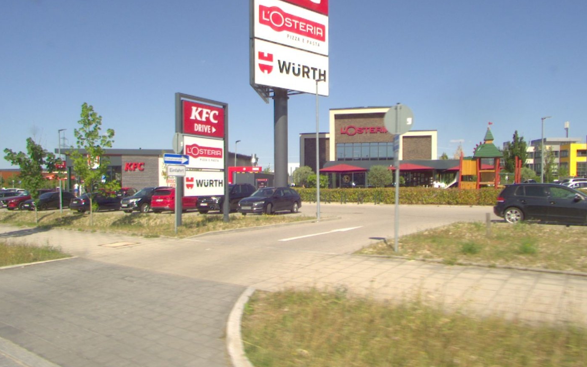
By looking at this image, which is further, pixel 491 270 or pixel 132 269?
pixel 132 269

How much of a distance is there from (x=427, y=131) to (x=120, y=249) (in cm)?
4016

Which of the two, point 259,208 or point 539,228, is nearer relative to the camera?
point 539,228

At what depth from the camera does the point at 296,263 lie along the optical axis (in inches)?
305

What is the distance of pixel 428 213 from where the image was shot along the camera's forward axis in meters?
22.1

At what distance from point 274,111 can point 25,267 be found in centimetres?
2974

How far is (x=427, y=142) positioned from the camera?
45.1 metres

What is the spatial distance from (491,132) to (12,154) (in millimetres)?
30432

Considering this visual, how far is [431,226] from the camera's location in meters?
14.6

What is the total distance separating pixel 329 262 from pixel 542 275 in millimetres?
3411

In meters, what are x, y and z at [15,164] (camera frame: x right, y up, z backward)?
(-15.65, 1.06, -23.25)

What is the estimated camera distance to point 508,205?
49.1 ft

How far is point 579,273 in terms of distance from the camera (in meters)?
6.28

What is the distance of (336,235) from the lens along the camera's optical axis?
12010 millimetres

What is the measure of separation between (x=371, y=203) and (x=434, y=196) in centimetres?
526

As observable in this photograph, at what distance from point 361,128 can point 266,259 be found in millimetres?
39858

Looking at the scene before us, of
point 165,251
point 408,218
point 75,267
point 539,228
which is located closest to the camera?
point 75,267

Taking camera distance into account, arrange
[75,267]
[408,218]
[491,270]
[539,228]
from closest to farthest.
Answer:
[491,270] → [75,267] → [539,228] → [408,218]

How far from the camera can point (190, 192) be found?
14.4 meters

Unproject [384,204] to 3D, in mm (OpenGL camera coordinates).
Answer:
(6515, -1460, -29557)

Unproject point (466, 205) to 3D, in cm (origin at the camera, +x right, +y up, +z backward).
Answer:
(1117, -136, -2680)

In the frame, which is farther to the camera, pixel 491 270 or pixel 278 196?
pixel 278 196

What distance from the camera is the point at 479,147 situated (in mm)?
29077
